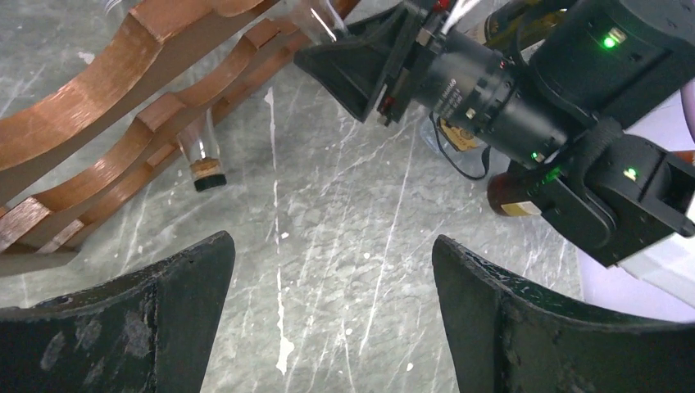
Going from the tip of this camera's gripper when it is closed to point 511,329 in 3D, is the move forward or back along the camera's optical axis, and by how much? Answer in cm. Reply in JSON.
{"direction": "back", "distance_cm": 7.2}

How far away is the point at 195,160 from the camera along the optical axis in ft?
1.042

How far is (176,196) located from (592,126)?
1.165 ft

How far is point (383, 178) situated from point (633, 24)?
1.078 feet

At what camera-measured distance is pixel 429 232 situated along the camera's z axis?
508mm

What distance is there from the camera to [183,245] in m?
0.354

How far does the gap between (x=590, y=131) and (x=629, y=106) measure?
23 mm

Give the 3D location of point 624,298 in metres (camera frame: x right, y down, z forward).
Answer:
(0.526, 0.188, 0.661)

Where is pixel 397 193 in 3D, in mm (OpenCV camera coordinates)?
(70, -7, 490)

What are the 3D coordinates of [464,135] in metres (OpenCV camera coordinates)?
(0.157, -0.084, 0.470)

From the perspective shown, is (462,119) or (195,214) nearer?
(462,119)

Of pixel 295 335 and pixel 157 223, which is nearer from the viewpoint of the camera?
pixel 157 223

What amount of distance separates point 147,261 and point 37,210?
159 mm

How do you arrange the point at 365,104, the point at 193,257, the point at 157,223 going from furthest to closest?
the point at 157,223 > the point at 365,104 > the point at 193,257

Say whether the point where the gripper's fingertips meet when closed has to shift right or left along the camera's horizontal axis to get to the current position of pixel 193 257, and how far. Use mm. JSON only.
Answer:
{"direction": "left", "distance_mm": 43}

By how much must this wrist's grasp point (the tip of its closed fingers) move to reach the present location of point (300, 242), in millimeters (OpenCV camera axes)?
(-48, 34, 264)

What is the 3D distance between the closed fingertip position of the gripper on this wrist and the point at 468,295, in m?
0.062

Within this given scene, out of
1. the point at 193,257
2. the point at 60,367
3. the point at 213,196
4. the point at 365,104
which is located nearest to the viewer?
the point at 60,367

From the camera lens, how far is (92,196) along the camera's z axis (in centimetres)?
21.9

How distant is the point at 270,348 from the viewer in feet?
1.249

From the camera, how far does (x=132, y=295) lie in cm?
8.1

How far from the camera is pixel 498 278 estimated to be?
0.097m

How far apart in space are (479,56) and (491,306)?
19.8 centimetres

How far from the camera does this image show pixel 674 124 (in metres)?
0.600

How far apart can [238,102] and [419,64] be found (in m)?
0.234

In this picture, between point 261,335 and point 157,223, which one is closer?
point 157,223

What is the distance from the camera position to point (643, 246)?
21.7 centimetres
